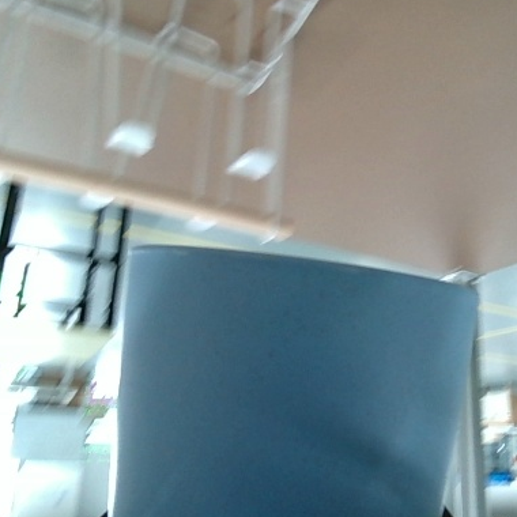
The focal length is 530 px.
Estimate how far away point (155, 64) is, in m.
0.45
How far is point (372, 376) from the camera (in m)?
0.09
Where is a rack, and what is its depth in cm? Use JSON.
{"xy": [150, 52], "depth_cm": 43.6}
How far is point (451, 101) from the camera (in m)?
0.49
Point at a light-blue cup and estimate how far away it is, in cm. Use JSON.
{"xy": [287, 421], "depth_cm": 8.4}
